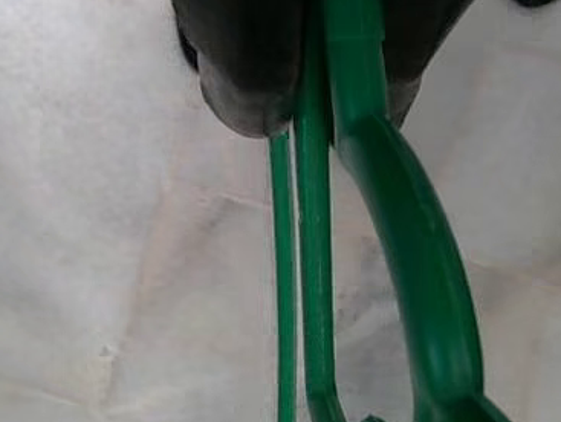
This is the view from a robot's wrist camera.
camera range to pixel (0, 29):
22.8in
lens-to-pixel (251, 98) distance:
3.0in
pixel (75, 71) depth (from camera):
23.6in
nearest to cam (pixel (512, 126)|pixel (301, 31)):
pixel (301, 31)
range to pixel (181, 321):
26.5in
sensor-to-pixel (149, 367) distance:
26.6in
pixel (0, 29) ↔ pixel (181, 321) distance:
14.1in
